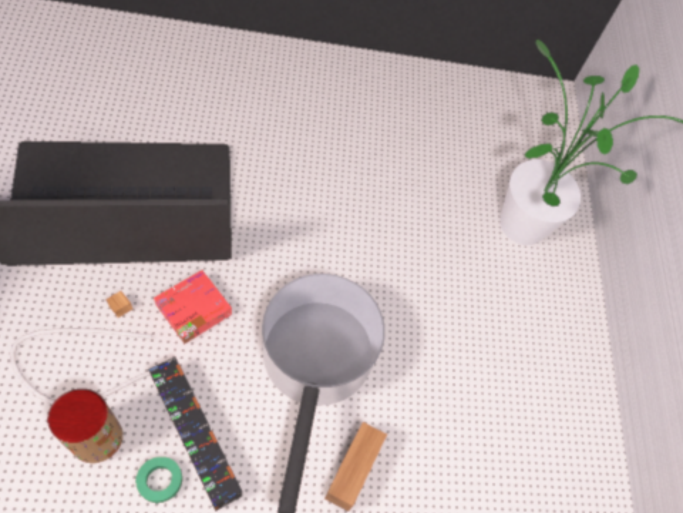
the box at (192,307) ↔ the spot at (622,428) distance: 26.8 inches
foreground pick, the spot at (207,163) vs the laptop at (108,220): the laptop at (108,220)
camera range to the can at (86,425): 33.1 inches
